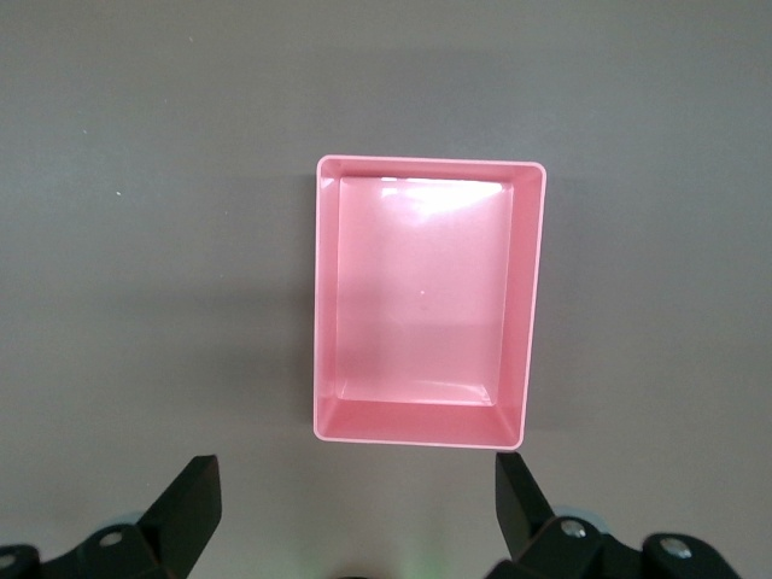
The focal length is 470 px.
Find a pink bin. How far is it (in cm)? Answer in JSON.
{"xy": [427, 241], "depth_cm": 59.9}
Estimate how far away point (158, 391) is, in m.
0.645
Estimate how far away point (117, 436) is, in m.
0.659
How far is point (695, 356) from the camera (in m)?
0.608
